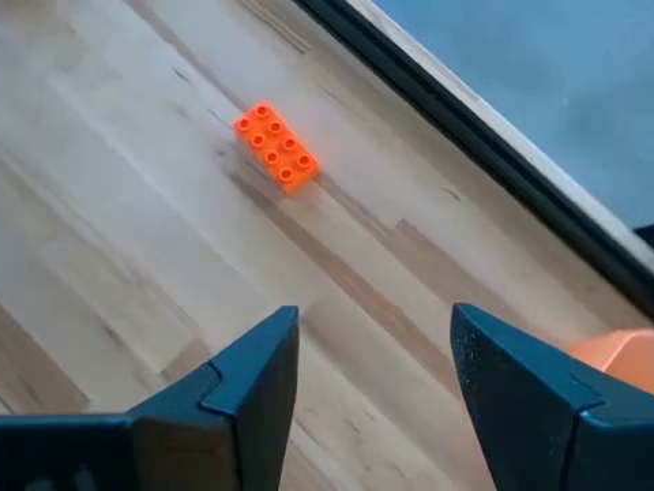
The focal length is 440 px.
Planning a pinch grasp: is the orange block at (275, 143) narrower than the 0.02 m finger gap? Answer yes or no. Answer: no
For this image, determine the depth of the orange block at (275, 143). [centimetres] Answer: 31.7 cm
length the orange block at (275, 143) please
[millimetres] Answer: 67 mm
